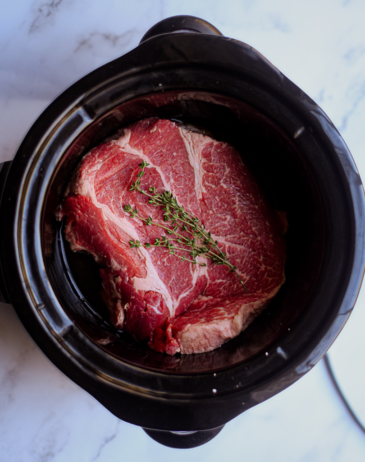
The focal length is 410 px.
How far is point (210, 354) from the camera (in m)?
0.361
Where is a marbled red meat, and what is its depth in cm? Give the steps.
Pixel: (160, 273)
Edge pixels: (112, 140), (238, 332)
Span in pixels = sqrt((238 - 112)^2 + (332 - 140)^2) = 230 px
True span: about 21.1 cm
Depth = focal length * true span / span in pixels = 410 * 21.1 / 230 = 37.6 cm
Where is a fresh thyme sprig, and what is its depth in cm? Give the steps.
Pixel: (178, 227)
Edge pixels: (130, 187), (247, 291)
Span in pixels = sqrt((247 - 130)^2 + (291 - 187)^2) = 157 px
True span: about 14.2 cm
Depth = focal length * true span / span in pixels = 410 * 14.2 / 157 = 37.1 cm
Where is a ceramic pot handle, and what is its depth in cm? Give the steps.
Pixel: (180, 26)
Edge pixels: (146, 32), (216, 27)
Span in pixels = sqrt((216 - 146)^2 + (32 - 27)^2) = 70 px
True span: about 6.0 cm
Depth = focal length * true span / span in pixels = 410 * 6.0 / 70 = 35.1 cm
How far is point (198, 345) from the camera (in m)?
0.363
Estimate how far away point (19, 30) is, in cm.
40.9
